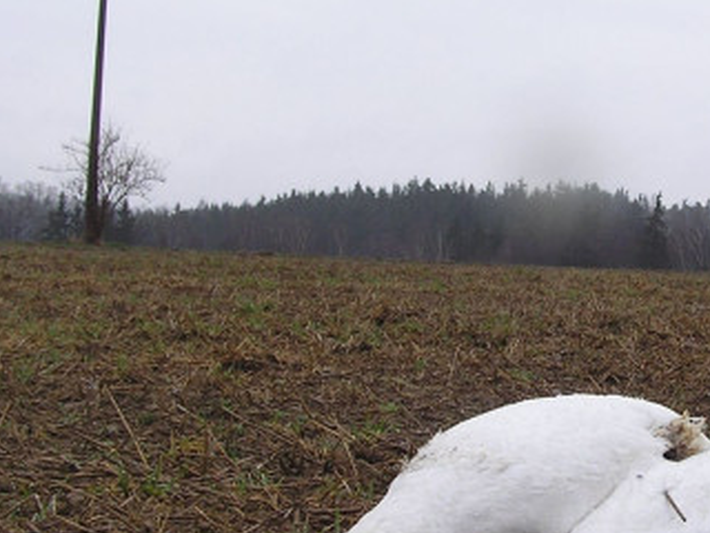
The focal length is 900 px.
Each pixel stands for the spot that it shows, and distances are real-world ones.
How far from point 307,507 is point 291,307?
5.67 metres

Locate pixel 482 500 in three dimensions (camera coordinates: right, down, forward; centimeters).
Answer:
(39, 71, 269)

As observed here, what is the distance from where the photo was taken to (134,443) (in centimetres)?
432

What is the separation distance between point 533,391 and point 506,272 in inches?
547

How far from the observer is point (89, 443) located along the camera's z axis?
14.2 feet

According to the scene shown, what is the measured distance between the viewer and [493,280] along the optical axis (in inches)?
592

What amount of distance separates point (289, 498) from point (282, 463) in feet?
1.36

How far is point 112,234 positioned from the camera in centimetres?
6625

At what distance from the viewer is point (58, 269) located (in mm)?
14176

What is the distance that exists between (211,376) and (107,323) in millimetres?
2521

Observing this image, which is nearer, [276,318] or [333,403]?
[333,403]

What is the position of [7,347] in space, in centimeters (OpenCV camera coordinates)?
(-215, 52, 621)

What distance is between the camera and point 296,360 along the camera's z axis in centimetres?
592

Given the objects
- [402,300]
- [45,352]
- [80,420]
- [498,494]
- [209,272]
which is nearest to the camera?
[498,494]

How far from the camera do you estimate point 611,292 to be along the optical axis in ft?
43.1

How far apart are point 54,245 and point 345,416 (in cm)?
2225

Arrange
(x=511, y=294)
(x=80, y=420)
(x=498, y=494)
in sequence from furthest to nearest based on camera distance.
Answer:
(x=511, y=294) → (x=80, y=420) → (x=498, y=494)

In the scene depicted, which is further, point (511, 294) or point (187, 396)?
point (511, 294)

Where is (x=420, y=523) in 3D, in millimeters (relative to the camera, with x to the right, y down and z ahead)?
(202, 776, 2698)

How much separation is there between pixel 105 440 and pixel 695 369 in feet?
12.1

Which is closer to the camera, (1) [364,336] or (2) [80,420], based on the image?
(2) [80,420]

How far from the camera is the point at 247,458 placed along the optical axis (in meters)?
4.13

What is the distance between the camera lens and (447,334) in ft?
23.9
